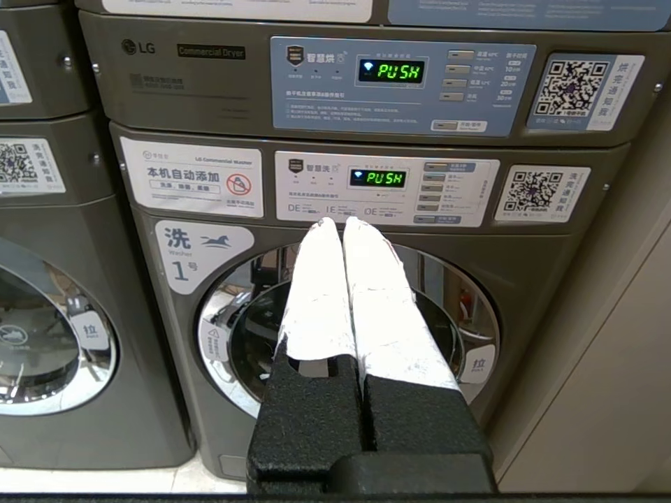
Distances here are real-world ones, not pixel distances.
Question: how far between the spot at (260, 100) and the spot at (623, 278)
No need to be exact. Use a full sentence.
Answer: Between the spot at (260, 100) and the spot at (623, 278), the distance is 593 mm.

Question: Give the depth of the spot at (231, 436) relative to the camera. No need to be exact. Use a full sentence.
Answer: Seen from the camera, the spot at (231, 436) lies at a depth of 1024 mm.

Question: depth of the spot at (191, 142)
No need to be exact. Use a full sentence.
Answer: Measured from the camera, the spot at (191, 142) is 559 mm away.

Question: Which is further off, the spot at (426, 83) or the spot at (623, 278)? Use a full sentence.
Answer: Depth comparison of the spot at (426, 83) and the spot at (623, 278): the farther is the spot at (623, 278).

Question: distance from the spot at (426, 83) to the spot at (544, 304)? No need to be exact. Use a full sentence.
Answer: The 3D distance between the spot at (426, 83) and the spot at (544, 304) comes to 445 mm.

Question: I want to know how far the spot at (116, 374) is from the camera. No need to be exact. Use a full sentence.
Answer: The distance between the camera and the spot at (116, 374) comes out to 908 mm.

